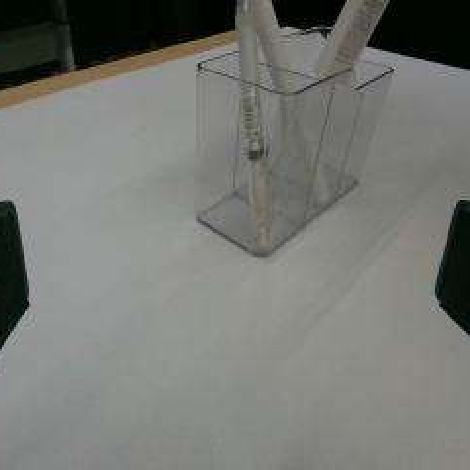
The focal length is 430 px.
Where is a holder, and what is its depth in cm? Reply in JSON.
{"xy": [318, 112], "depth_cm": 22.1}
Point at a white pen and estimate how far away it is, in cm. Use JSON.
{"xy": [249, 53], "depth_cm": 23.5}
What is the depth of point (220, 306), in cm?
23.0
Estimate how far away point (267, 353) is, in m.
0.207
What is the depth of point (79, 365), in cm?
20.0
